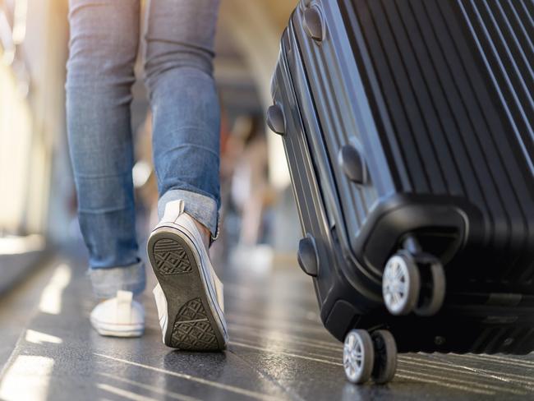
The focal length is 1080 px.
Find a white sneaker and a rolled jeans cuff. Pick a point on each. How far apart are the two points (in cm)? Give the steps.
White sneaker: at (186, 284), depth ≈ 189.2 cm
Rolled jeans cuff: at (193, 207), depth ≈ 194.8 cm
Offset in the image plane ≈ 13.5 cm
Depth offset = 194.8 − 189.2 = 5.6 cm
Total distance = √(offset in the image plane² + depth offset²) = √(13.5² + 5.6²) = 14.6 cm
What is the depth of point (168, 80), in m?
2.067
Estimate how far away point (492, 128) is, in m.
1.744
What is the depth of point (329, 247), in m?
1.772
